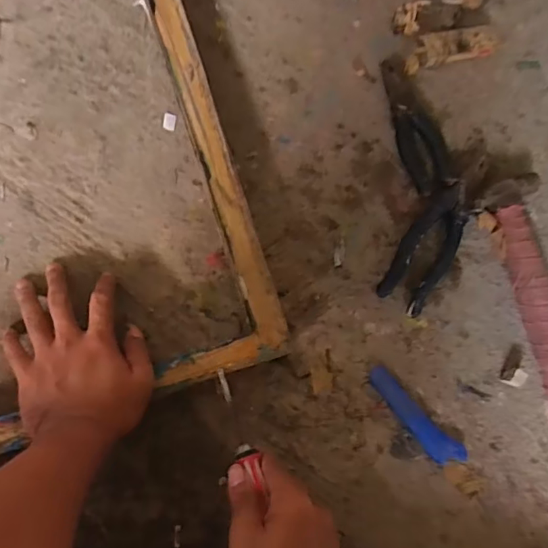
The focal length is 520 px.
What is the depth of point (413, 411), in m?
0.547
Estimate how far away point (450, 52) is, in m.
0.557
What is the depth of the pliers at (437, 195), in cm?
55.3
